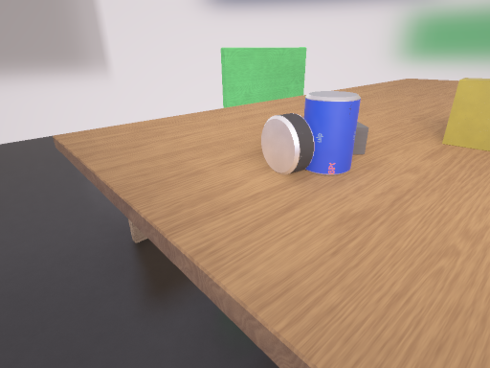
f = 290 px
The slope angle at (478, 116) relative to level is 90 degrees.
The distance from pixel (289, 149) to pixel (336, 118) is 7.3cm.
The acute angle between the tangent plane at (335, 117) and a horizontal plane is 90 degrees.
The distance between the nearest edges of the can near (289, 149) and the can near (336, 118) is 0.5cm.
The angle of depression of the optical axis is 24 degrees.
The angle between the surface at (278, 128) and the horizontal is 90 degrees.
